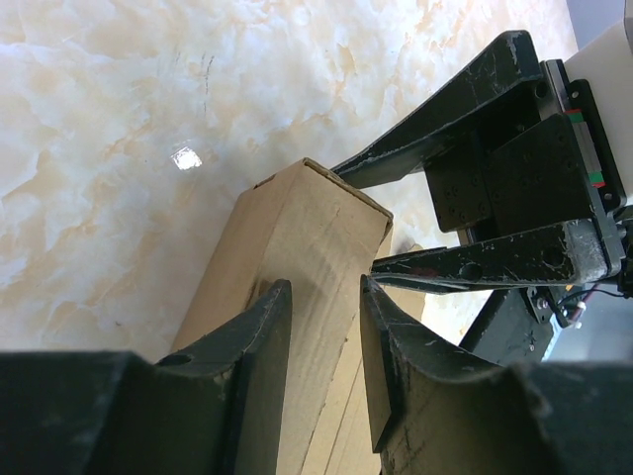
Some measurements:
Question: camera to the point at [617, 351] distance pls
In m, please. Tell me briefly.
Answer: Looking through the camera, the point at [617, 351] is about 0.616 m away.

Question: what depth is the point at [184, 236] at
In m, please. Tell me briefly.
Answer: Looking through the camera, the point at [184, 236] is about 0.217 m away.

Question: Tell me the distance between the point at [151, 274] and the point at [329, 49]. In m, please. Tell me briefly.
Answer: Taking depth into account, the point at [151, 274] and the point at [329, 49] are 0.197 m apart.

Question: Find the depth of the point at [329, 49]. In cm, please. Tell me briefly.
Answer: From the viewpoint of this photo, the point at [329, 49] is 27.9 cm away.

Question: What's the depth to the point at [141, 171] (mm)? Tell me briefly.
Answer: The camera sees the point at [141, 171] at a depth of 203 mm.

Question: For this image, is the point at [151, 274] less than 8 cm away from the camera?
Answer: no

